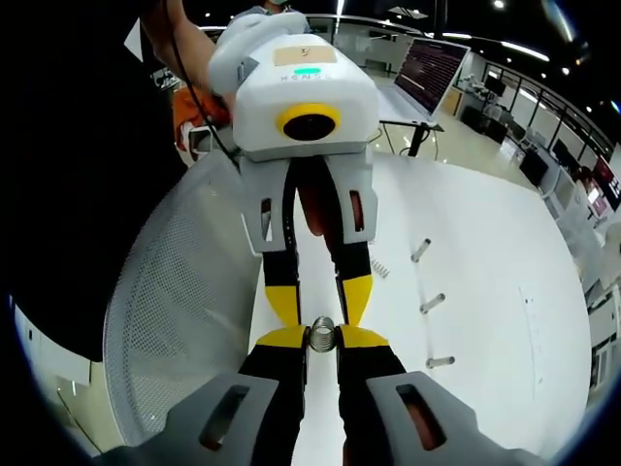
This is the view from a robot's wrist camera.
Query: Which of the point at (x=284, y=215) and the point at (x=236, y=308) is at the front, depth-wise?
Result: point at (x=284, y=215)
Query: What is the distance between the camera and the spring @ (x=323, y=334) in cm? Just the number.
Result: 11.7
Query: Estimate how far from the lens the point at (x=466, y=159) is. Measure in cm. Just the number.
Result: 210.3
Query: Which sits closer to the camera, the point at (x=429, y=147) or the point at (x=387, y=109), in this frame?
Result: point at (x=387, y=109)
